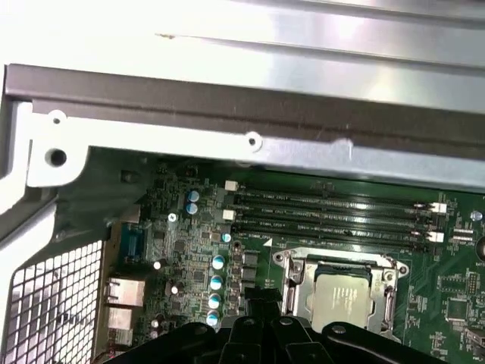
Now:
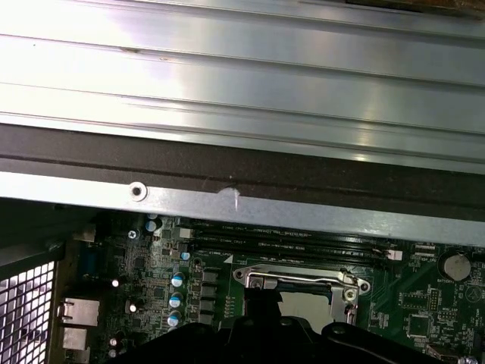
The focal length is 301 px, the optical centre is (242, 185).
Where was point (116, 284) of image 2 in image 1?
[157, 267]
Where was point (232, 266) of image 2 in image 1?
[271, 249]
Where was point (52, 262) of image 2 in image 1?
[100, 242]
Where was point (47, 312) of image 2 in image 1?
[95, 291]
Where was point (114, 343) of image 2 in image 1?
[155, 324]
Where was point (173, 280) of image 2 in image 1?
[214, 263]
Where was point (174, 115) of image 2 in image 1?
hidden
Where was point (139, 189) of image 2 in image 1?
[254, 140]
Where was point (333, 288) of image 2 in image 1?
[372, 271]
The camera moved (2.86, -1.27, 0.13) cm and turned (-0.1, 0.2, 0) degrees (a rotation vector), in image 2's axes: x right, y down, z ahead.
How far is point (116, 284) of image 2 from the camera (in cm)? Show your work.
Match in image 1: (157, 267)
Lens distortion: small
With the camera's turn undone = (157, 267) rotated by (0.1, -0.2, 0) degrees = (156, 267)
Shift in x = 156 - 116 = 40 px
Pixels from centre = 156 - 242 = -86 px
Depth = (focal length * move right - pixels from centre * move ahead) / shift = (301 * 2.86 - (-86) * 0.13) / 40 = (860.86 - (-11.18)) / 40 = 872.04 / 40 = 21.8 cm
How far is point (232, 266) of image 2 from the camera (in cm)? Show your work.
Match in image 1: (271, 249)
Lens distortion: small
With the camera's turn undone = (271, 249) rotated by (0.1, -0.2, 0) degrees = (270, 248)
Shift in x = 270 - 232 = 38 px
Pixels from centre = 270 - 242 = 28 px
Depth = (focal length * move right - pixels from centre * move ahead) / shift = (301 * 2.86 - 28 * 0.13) / 38 = (860.86 - 3.64) / 38 = 857.22 / 38 = 22.6 cm
